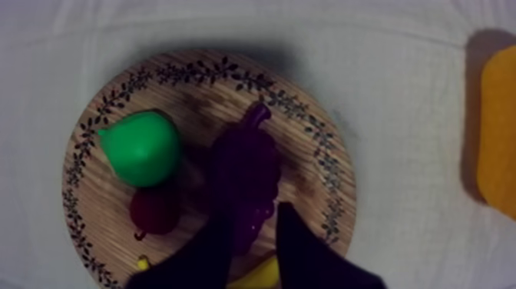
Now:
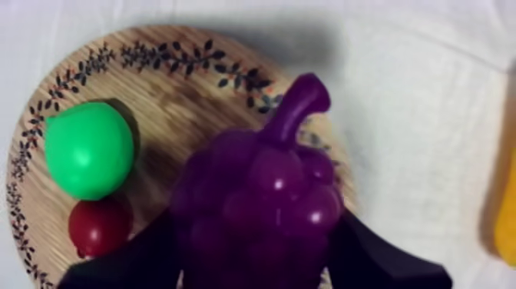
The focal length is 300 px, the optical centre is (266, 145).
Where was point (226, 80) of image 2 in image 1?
[241, 85]
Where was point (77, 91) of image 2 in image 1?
[122, 106]
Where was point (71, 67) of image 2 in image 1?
[115, 88]
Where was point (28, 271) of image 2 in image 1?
[86, 265]
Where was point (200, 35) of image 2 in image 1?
[217, 54]
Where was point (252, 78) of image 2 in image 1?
[260, 80]
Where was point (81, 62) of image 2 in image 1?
[123, 83]
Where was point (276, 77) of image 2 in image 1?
[277, 78]
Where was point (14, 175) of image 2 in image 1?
[70, 183]
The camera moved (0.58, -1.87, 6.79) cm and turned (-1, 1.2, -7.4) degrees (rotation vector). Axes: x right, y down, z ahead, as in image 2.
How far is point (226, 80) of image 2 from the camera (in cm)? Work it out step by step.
Same point in image 1: (241, 85)
Lens distortion: small
Without the rotation = (241, 85) rotated by (1, -1.2, 7.4) degrees = (243, 76)
Shift in x = 243 - 226 = 17 px
Pixels from centre = 243 - 266 = -23 px
Depth = (focal length * move right - pixels from centre * move ahead) / shift = (300 * 0.58 - (-23) * 6.79) / 17 = (174 - (-156.17)) / 17 = 330.17 / 17 = 19.4 cm
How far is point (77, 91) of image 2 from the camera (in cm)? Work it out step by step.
Same point in image 1: (122, 106)
Lens distortion: too large to triangulate
Depth ≈ 19.0 cm
